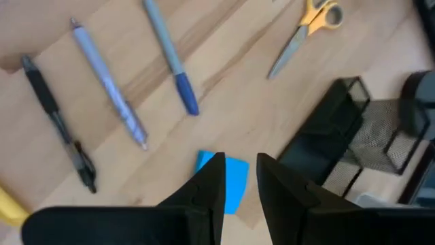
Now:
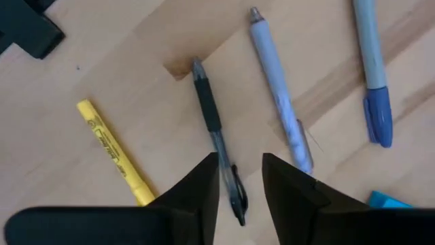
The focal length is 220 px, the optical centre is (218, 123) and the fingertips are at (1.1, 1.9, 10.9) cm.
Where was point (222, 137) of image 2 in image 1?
[60, 118]
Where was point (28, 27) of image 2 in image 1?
out of view
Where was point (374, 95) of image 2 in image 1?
[178, 79]
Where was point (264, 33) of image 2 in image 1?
[84, 36]
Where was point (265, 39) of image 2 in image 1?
[86, 40]
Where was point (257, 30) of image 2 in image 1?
[79, 34]
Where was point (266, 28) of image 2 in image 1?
[85, 32]
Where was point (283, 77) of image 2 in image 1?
[106, 68]
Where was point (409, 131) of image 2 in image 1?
[212, 104]
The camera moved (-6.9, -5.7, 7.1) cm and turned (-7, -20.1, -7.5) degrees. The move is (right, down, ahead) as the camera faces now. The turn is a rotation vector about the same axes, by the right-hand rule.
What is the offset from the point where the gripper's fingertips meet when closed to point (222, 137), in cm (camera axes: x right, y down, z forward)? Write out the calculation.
Same point in image 1: (60, 118)
Lens distortion: small
Corrected for the turn = (60, 118) rotated by (7, 20.1, 7.5) degrees = (158, 81)
Parallax in x = 158 − 222 = -64 px
Pixels from centre = 158 − 218 = -60 px
Depth = (focal length × move right − pixels from centre × move ahead) ÷ parallax = (220 × (-6.9) − (-60) × 7.1) ÷ (-64) = (-1518 − (-426)) ÷ (-64) = -1092 ÷ (-64) = 17.1 cm
Right of the camera = (x − centre x) × depth ÷ focal length = (222 − 218) × 17.1 ÷ 220 = 0.3 cm
Down from the camera = (y − centre y) × depth ÷ focal length = (137 − 123) × 17.1 ÷ 220 = 1.1 cm
Offset = (right, down, depth) − fingertips = (0.3, 1.1, 17.1) − (1.1, 1.9, 10.9) = (-0.8, -0.8, 6.2) cm
If I closed now, would that point be between the fingertips? no
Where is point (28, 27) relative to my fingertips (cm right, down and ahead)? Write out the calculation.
Same point in image 1: out of view, so can't triangulate
Depth by eye ≈ 14.4 cm
Right of the camera ≈ -12.7 cm
Down from the camera ≈ -6.4 cm
Offset = (right, down, depth) − fingertips = (-12.7, -6.4, 14.4) − (1.1, 1.9, 10.9) = (-13.8, -8.3, 3.5) cm
If I closed now, would that point be between the fingertips? no
